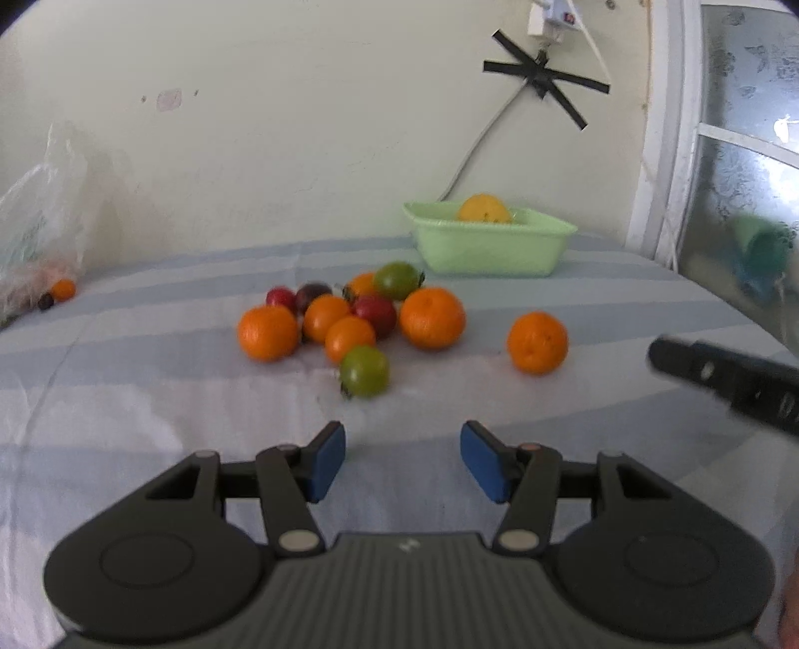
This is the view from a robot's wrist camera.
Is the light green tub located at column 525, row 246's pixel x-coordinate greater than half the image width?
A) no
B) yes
B
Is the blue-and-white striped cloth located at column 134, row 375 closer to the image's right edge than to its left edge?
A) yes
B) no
B
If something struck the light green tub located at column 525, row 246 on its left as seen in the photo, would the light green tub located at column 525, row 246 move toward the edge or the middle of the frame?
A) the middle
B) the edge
B
